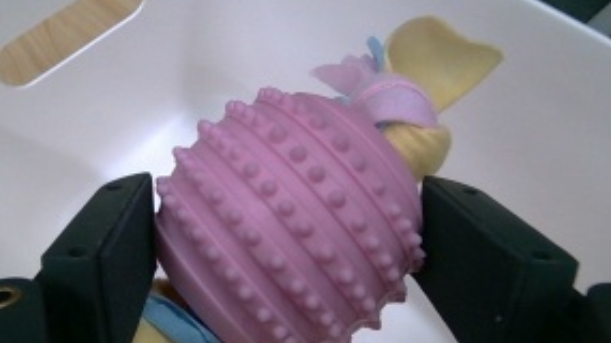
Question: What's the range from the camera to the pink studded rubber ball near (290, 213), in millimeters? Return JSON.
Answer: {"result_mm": 81}

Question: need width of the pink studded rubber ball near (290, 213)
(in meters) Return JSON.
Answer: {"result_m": 0.050}

